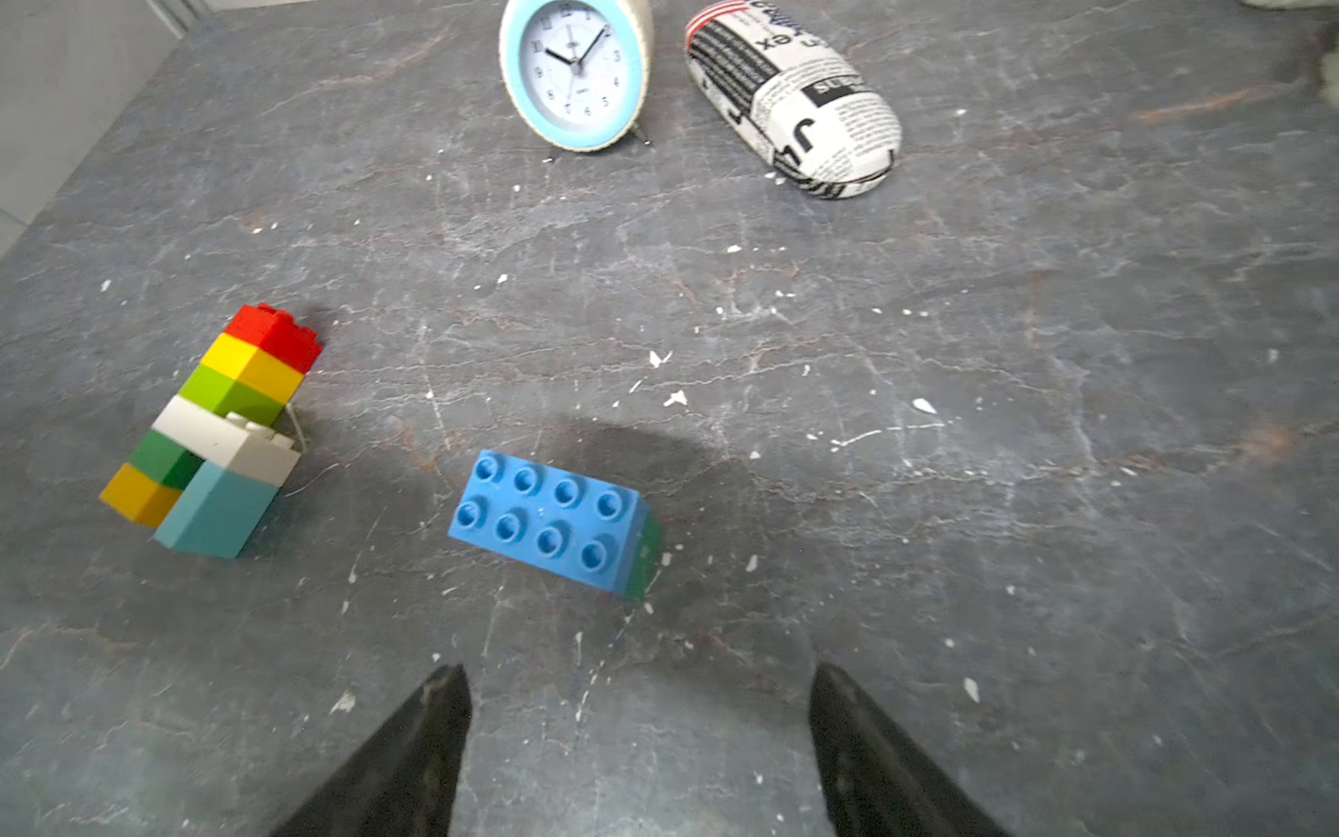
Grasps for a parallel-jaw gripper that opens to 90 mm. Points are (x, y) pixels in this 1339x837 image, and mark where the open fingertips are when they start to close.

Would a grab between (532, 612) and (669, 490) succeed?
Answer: Yes

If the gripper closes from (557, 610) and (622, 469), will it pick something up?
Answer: Yes

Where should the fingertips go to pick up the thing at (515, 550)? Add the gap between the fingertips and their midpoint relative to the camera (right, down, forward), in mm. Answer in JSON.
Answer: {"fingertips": [[541, 603], [589, 462]], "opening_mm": 53, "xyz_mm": [-31, 40, 184]}

